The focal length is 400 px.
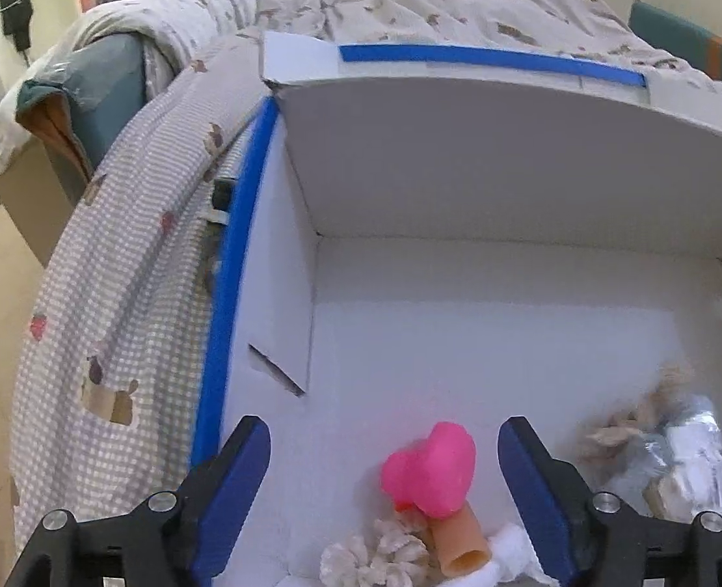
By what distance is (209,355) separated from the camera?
0.117 meters

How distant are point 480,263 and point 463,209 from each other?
1.59 inches

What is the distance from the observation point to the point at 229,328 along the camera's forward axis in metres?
0.126

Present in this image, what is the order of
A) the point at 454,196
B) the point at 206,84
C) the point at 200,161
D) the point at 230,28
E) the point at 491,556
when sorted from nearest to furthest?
the point at 491,556 < the point at 454,196 < the point at 200,161 < the point at 206,84 < the point at 230,28

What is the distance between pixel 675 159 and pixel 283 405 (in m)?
0.251

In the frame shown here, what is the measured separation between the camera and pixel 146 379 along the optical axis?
0.255 meters

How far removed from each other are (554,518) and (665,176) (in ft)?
0.692

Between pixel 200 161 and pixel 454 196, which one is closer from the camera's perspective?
pixel 454 196

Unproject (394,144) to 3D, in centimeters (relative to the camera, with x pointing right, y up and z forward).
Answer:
(1.6, 7.5, 19.2)

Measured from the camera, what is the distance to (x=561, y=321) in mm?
229

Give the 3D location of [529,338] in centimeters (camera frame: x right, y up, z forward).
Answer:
(10.2, -2.7, 22.7)

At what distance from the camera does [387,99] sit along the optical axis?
168 millimetres

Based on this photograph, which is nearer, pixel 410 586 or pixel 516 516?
pixel 410 586

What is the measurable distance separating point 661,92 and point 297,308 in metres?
0.431

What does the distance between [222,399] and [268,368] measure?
0.153 ft

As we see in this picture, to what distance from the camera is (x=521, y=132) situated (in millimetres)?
175

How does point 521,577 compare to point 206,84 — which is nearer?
point 521,577

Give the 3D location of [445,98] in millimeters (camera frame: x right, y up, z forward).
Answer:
(37, 89, 164)

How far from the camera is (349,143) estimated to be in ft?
0.632

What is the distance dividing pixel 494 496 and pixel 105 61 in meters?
0.568

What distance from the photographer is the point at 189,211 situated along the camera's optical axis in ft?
1.170

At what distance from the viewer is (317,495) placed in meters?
0.200

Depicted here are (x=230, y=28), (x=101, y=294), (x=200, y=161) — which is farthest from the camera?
(x=230, y=28)
